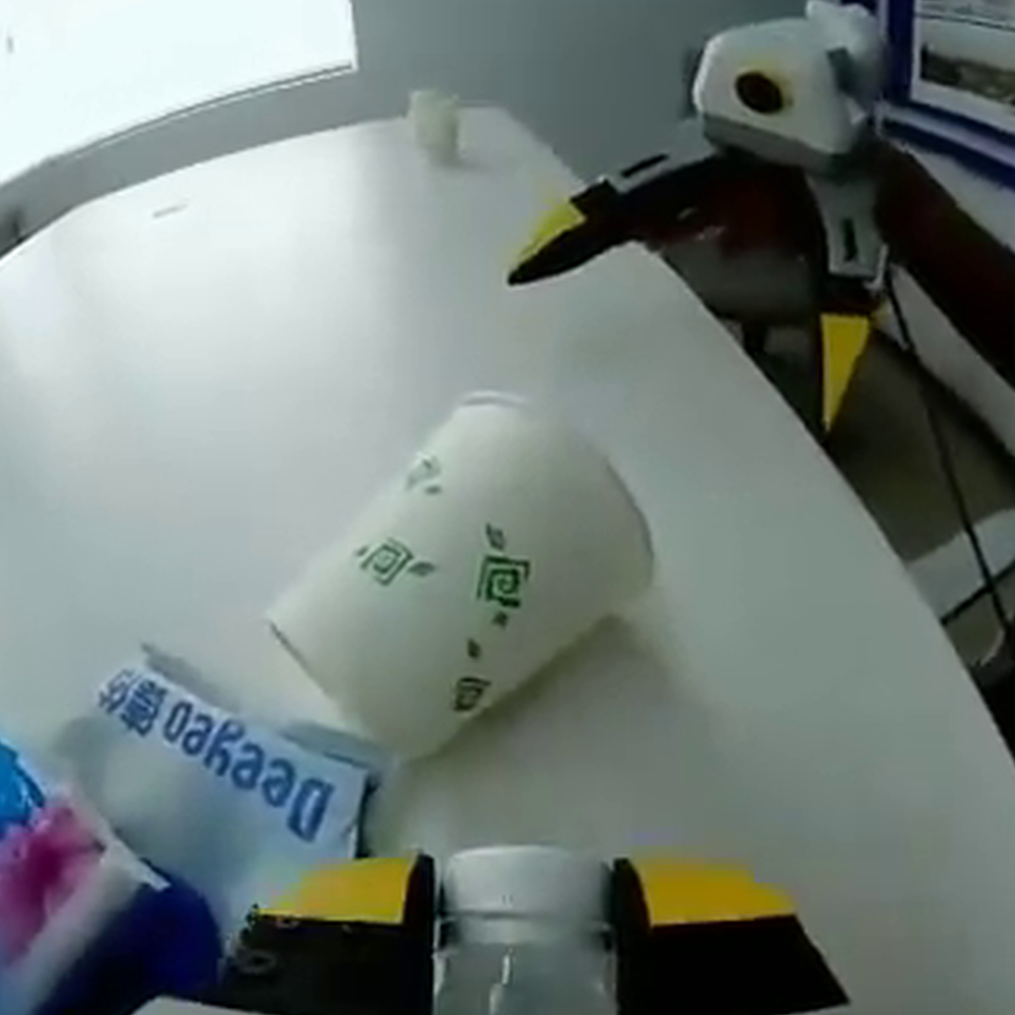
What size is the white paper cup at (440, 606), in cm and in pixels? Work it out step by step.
Physical size ~ 8.6 cm
Opposite edges: (340, 707), (595, 452)
Size in the image = sqrt((595 - 340)**2 + (707 - 452)**2) = 361 px
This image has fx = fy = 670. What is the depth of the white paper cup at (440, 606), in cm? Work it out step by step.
Depth = focal length * physical size / size in the image = 670 * 8.6 / 361 = 16.0 cm
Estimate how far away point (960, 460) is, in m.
1.45
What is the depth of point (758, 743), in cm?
17.4
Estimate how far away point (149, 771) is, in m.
0.15
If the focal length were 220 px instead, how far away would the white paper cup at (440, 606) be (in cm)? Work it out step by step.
Depth = focal length * physical size / size in the image = 220 * 8.6 / 361 = 5.2 cm
